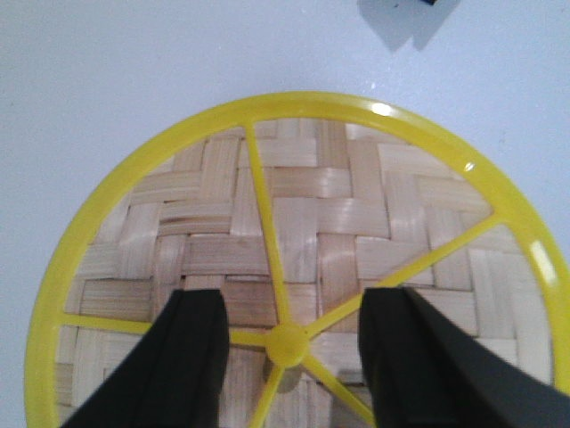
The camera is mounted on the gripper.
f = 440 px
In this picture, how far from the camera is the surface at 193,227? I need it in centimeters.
About 16.8 centimeters.

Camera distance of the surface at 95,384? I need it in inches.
About 6.3 inches.

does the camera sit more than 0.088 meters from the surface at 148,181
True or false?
True

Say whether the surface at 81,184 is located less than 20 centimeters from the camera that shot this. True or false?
False

